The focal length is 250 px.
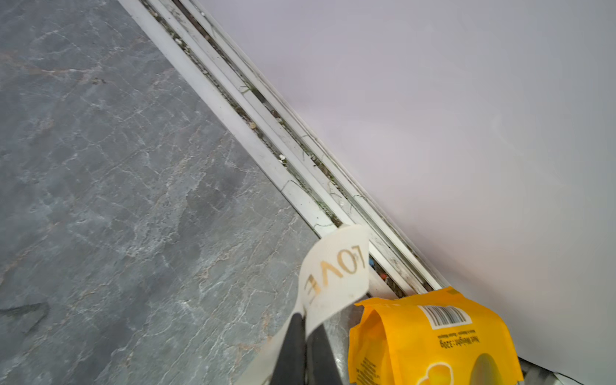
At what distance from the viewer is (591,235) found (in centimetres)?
14.8

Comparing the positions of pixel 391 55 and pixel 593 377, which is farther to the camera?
pixel 593 377

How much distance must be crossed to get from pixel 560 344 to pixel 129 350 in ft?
1.285

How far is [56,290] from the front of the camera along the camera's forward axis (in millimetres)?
213

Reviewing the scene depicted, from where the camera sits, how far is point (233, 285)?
0.776ft

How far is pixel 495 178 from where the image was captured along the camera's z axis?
0.167 m

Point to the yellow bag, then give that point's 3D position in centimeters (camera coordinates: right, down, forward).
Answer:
(433, 355), at (9.8, 11.9, 19.9)

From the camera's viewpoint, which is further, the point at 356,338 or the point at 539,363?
the point at 539,363

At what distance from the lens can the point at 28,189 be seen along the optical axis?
221 millimetres

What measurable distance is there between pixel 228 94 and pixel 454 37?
234 millimetres

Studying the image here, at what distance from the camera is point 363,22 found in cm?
15.1

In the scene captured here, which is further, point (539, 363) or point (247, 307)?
point (539, 363)

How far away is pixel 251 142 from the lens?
26.7 cm

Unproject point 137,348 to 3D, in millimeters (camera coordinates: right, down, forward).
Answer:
(-148, 126, 216)

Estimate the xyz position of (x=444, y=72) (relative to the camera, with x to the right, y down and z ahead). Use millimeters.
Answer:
(78, -64, 140)

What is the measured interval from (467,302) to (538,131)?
0.612ft

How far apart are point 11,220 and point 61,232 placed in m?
0.041

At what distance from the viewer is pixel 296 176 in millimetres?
280
